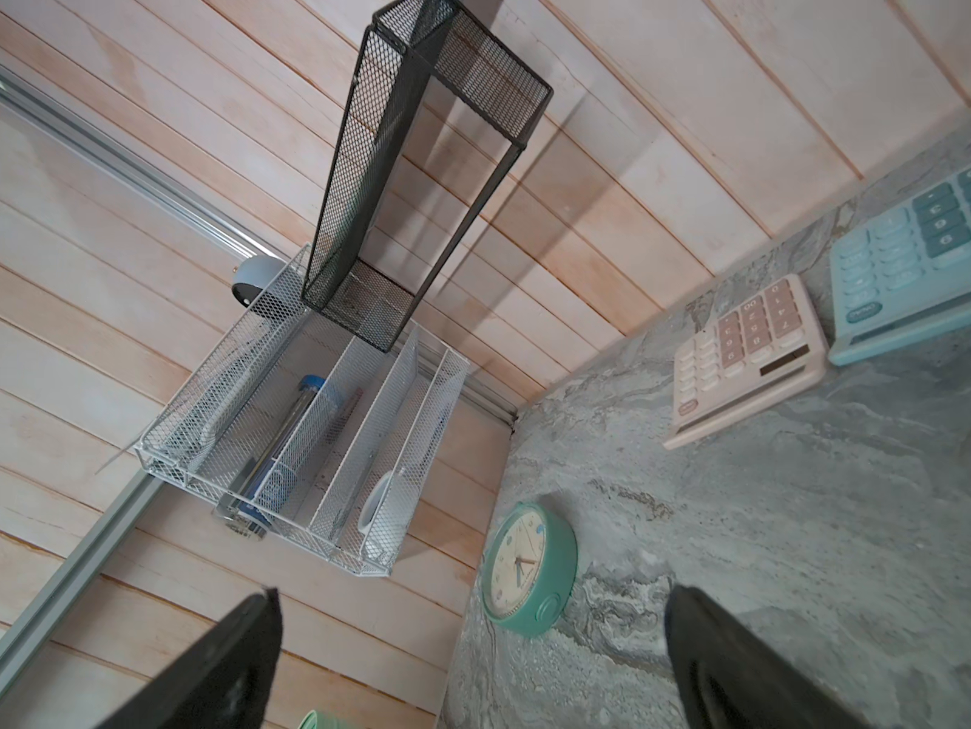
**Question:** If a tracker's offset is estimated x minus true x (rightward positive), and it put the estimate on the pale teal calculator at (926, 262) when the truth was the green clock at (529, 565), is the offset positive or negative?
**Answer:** positive

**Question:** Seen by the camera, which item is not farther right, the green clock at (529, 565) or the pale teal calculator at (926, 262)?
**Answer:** the green clock

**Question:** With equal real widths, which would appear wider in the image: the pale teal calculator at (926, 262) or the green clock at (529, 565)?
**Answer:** the pale teal calculator

